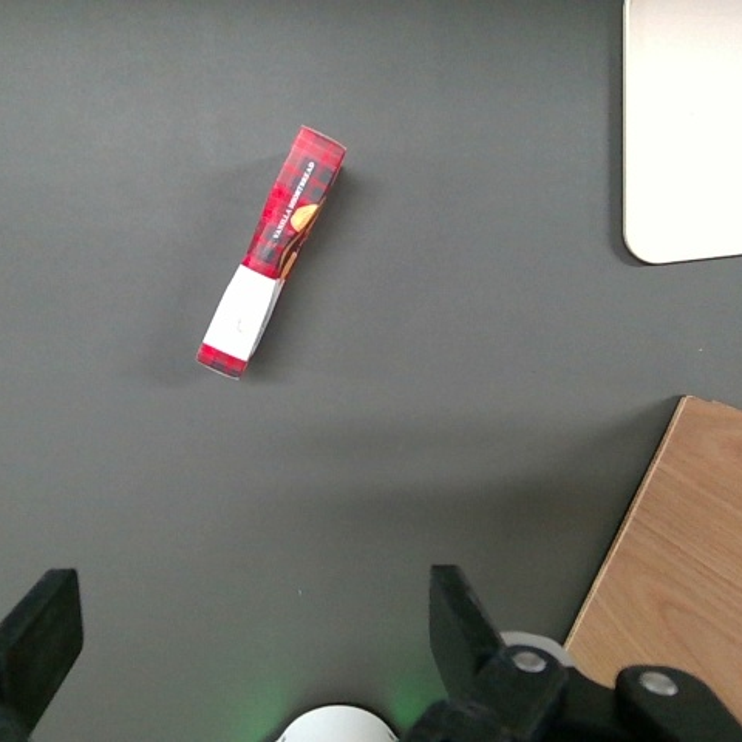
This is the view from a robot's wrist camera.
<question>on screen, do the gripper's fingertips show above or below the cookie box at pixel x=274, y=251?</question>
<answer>below</answer>
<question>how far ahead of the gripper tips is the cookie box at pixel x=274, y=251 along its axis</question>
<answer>344 mm</answer>
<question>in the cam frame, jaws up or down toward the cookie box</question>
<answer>up</answer>
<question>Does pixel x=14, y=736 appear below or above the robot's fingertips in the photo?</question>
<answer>below</answer>
